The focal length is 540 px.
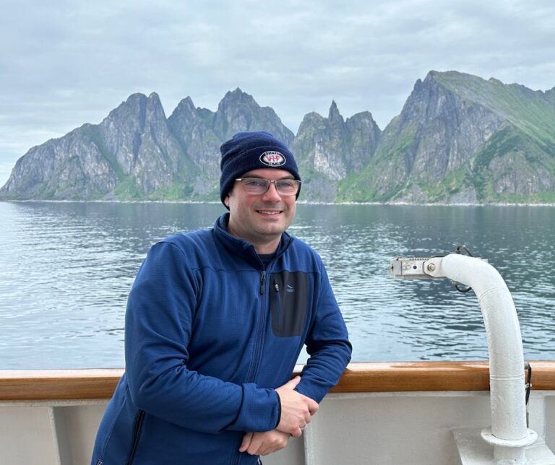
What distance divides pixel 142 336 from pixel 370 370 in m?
1.24

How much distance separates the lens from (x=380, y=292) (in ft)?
144

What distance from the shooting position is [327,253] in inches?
2640

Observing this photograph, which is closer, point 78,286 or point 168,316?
point 168,316

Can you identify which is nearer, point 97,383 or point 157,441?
point 157,441

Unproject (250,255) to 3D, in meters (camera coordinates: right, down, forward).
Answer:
(-0.11, 0.09, 2.17)

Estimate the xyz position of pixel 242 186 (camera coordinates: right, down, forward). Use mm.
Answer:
(-147, -192, 2240)

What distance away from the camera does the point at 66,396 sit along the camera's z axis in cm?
259

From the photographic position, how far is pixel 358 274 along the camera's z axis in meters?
51.7

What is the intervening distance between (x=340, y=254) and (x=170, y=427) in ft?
211

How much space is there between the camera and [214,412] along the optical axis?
1.91m

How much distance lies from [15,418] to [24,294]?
50.1 meters

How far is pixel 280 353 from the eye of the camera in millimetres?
2174

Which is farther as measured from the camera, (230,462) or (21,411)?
(21,411)

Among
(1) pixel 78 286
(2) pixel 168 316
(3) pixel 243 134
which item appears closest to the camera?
(2) pixel 168 316

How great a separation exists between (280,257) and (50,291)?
5040 cm

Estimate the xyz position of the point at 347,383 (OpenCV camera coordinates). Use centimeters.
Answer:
(34, 74, 262)

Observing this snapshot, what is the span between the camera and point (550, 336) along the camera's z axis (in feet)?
100

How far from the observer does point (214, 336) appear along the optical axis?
2.02m

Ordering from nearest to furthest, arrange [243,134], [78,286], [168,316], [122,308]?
[168,316] < [243,134] < [122,308] < [78,286]

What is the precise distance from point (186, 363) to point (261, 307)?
1.17 feet

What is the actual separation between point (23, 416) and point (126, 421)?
95 cm

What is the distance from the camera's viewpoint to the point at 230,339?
6.65 ft
